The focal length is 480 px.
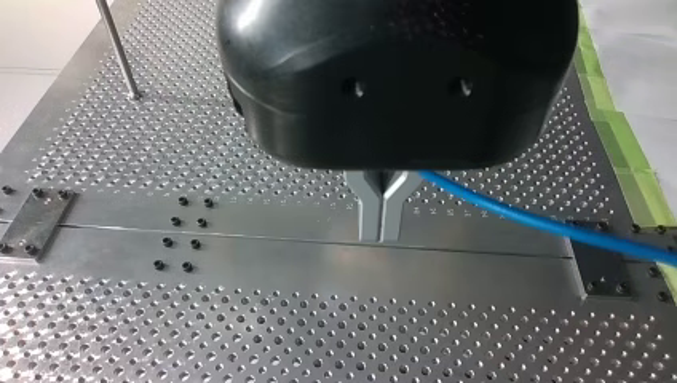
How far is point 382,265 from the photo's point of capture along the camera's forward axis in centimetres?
52.3

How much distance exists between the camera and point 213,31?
0.823m

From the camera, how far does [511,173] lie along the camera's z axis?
0.618m

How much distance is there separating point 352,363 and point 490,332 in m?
0.140

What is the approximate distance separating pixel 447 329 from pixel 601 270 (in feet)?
0.610

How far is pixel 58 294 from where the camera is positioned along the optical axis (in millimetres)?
492

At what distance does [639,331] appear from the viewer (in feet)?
1.573

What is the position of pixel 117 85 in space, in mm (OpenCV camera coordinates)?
(-334, -179, 719)

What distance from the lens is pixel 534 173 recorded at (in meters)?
0.619

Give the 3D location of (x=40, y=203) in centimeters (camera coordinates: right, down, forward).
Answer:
(-35.2, -0.4, 56.4)

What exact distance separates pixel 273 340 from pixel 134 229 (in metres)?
0.214

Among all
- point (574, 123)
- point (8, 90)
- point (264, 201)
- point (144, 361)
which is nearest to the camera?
point (144, 361)

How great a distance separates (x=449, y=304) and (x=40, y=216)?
0.464m

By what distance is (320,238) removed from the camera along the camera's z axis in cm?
54.5

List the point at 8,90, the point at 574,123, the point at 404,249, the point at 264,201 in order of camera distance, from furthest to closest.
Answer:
the point at 8,90
the point at 574,123
the point at 264,201
the point at 404,249

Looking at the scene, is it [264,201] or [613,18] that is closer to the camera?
[264,201]

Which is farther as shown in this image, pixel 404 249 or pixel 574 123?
pixel 574 123

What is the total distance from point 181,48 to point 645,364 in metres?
0.754

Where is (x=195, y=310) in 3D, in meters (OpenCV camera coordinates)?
(-0.148, 0.103, 0.484)

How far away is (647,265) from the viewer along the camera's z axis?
53.0 centimetres

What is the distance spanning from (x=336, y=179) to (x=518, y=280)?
242 mm

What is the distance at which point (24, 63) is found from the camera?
178.2 centimetres

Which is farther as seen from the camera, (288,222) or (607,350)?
(288,222)
